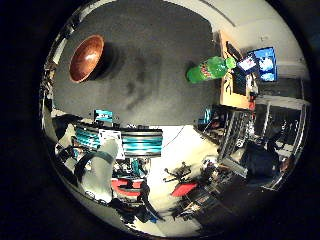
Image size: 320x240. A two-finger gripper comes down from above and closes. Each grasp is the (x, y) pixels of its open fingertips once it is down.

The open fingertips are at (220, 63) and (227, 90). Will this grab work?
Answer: No

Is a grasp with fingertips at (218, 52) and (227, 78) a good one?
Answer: Yes

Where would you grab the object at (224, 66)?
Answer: [[219, 53], [226, 75]]

